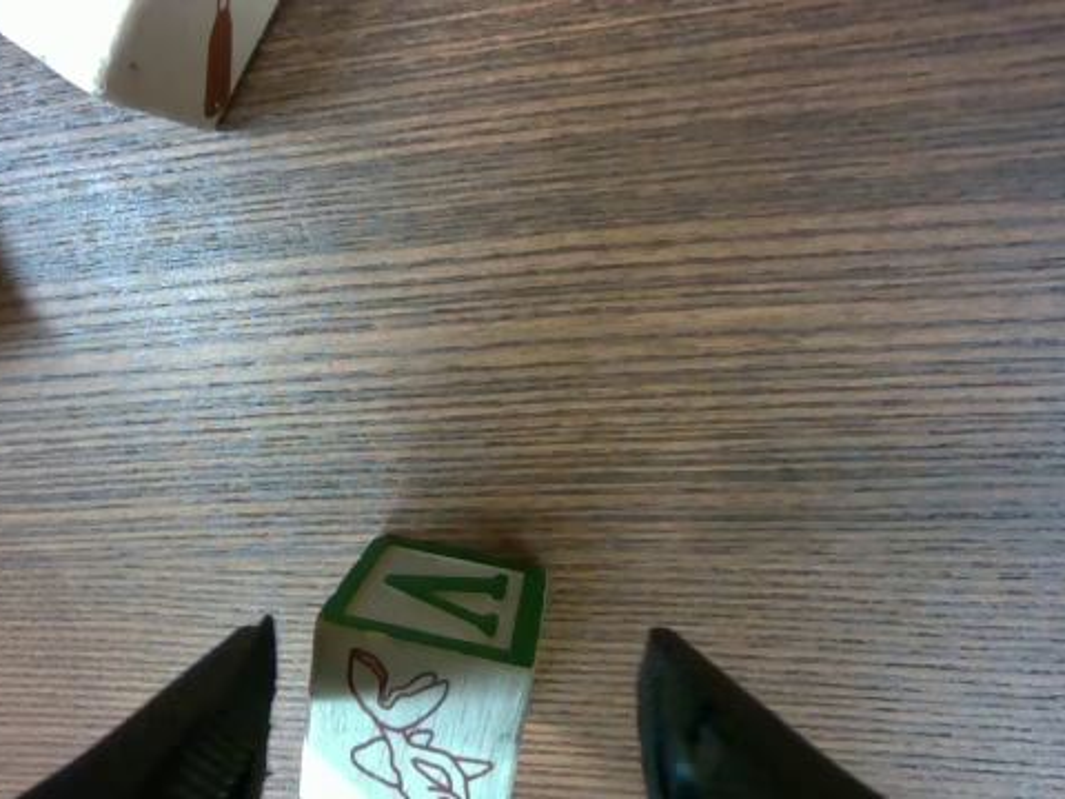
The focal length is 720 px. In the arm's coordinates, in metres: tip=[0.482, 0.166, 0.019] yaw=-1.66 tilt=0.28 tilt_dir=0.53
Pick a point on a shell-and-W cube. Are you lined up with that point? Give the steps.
Shell-and-W cube: pixel (431, 618)
Where the gripper would land: (455, 661)
Error right in the image ≈ -0.004 m
Error up in the image ≈ 0.004 m
Image right, in the arm's axes = (cos(yaw), sin(yaw)) = (cos(-1.66), sin(-1.66)) = (-0.089, -0.996)
Image up, in the arm's axes = (-sin(yaw), cos(yaw)) = (0.996, -0.089)
Move = error right × image right + error up × image up = -0.004 × (-0.089, -0.996) + 0.004 × (0.996, -0.089) = (0.004, 0.004) m
Goal = tip + move = (0.482, 0.166) + (0.004, 0.004) = (0.486, 0.170) m
Distance to move = √(0.004² + 0.004²) = 0.006 m
Lined up (within 0.02 m)? 0.006 < 0.02, so yes
